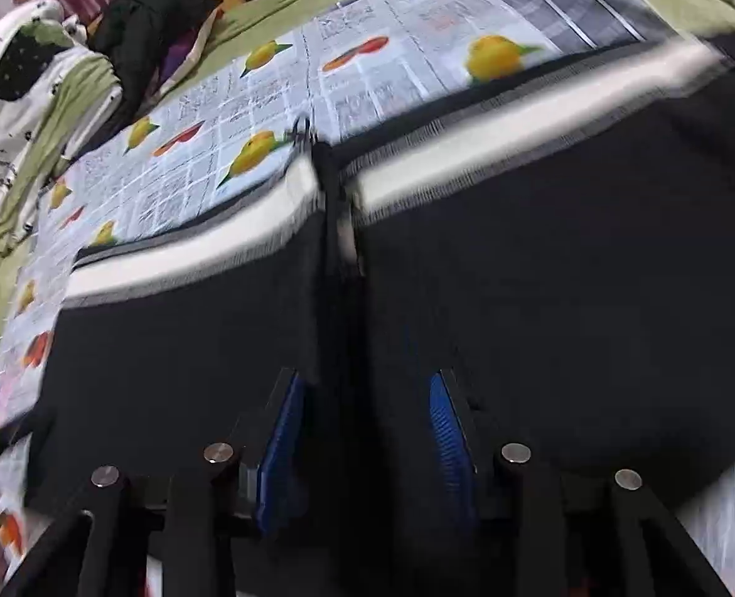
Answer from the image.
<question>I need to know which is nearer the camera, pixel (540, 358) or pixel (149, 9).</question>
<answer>Pixel (540, 358)</answer>
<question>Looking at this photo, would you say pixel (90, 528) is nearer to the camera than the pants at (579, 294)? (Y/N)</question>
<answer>Y</answer>
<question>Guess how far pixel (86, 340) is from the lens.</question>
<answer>24.2cm</answer>
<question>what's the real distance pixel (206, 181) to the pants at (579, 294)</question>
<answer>35.0cm</answer>
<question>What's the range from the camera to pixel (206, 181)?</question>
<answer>35.8cm</answer>
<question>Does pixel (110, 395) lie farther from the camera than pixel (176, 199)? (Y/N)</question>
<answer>N</answer>
